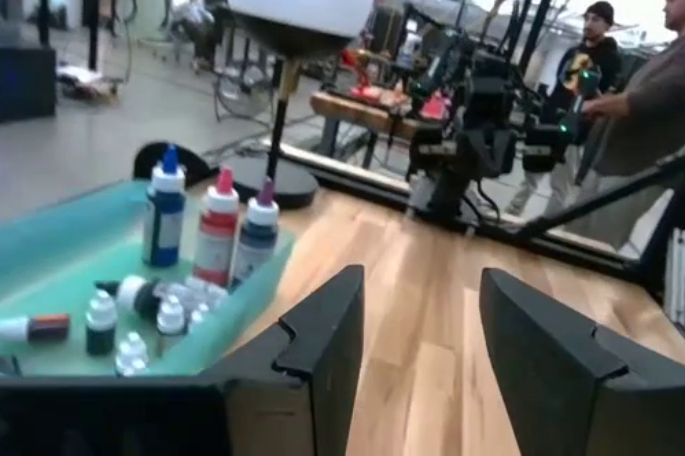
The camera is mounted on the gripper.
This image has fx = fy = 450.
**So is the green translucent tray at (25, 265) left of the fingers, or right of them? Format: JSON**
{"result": "left"}

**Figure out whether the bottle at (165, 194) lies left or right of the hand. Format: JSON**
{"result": "left"}

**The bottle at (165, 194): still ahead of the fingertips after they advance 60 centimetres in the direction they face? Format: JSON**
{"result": false}

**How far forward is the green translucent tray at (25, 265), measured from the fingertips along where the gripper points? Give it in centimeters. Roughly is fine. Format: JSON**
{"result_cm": 23}

